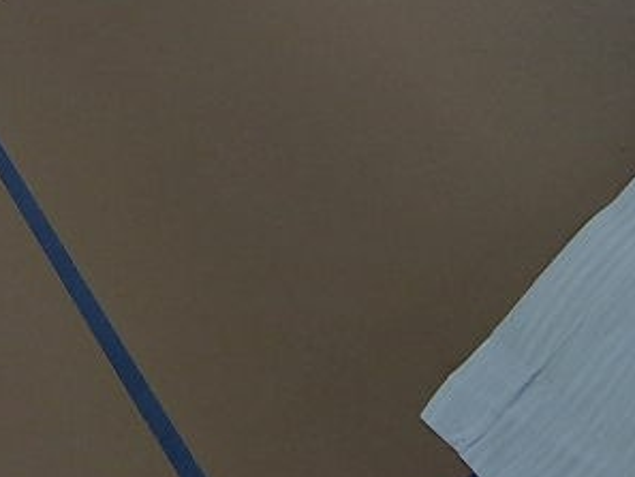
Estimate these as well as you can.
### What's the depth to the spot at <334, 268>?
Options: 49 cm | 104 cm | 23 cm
49 cm

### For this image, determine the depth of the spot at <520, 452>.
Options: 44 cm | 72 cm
44 cm

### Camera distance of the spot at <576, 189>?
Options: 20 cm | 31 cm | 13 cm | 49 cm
49 cm

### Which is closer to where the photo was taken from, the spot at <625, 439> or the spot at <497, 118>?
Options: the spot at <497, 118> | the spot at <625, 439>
the spot at <625, 439>

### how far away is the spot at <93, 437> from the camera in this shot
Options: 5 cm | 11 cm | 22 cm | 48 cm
48 cm

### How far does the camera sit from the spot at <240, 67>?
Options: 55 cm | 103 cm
55 cm

